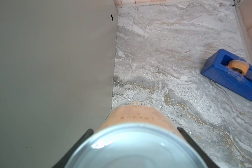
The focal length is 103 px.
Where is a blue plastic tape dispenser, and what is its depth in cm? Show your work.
Pixel: (242, 77)
Endpoints: (234, 92), (249, 63)
Size in the image = sqrt((249 - 234)^2 + (92 - 63)^2) = 33 px
True size ≈ 8.6 cm
Depth = focal length * true size / size in the image = 103 * 8.6 / 33 = 26.8 cm
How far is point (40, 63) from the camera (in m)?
0.112
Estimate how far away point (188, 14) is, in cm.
40.5
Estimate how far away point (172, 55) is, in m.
0.366
